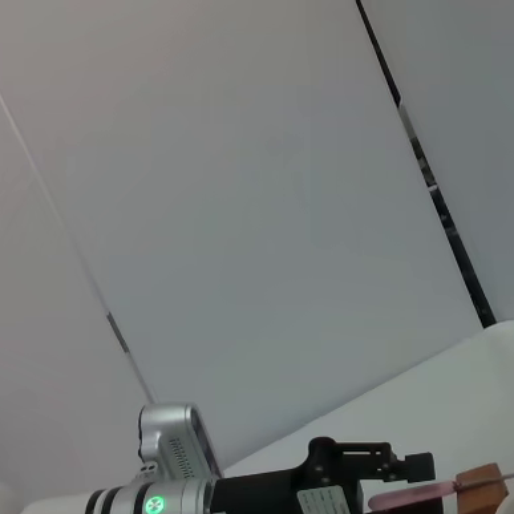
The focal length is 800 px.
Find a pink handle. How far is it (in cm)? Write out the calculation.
Location: (405, 497)
Opposite edges: (368, 505), (453, 487)
Size in pixels = √((453 − 368)² + (505 − 487)²) = 87 px
True size ≈ 5.8 cm
Distance = focal length × true size ÷ size in pixels = 800 × 5.8 ÷ 87 = 53.3 cm
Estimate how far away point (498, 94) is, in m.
0.805
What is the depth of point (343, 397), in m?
0.935
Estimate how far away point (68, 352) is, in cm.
82.4
